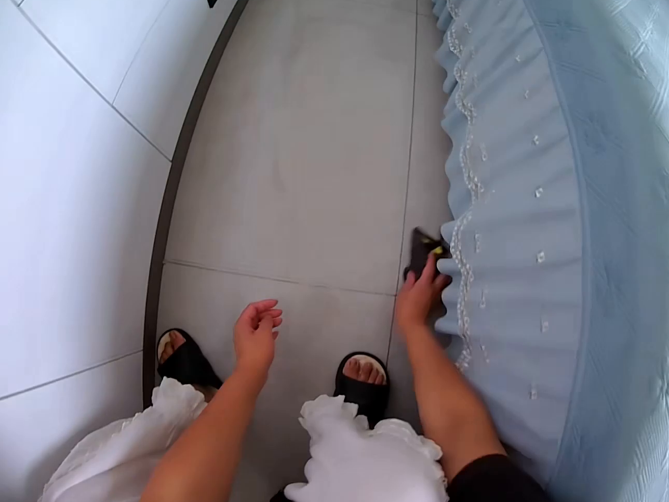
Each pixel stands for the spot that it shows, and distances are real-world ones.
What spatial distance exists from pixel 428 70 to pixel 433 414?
0.747 m

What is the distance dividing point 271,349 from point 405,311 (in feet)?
0.801

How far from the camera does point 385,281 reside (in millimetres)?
649

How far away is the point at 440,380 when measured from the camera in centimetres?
37.3

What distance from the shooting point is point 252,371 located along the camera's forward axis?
389 mm

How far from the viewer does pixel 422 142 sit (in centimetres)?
66.7

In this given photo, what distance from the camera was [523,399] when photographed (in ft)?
0.911

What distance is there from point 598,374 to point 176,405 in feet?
1.660

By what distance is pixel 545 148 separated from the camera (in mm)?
302

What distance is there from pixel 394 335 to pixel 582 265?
16.52 inches

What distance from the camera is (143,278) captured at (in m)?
0.498

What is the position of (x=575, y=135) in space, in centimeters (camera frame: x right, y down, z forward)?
(25.4, -12.4, 25.2)

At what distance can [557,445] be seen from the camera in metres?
0.211

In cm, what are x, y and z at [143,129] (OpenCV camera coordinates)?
(-30.2, -18.9, 41.2)

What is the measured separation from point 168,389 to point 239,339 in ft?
0.466

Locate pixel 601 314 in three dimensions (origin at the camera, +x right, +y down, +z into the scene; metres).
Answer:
(0.235, 0.057, 0.206)

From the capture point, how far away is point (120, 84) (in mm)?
325
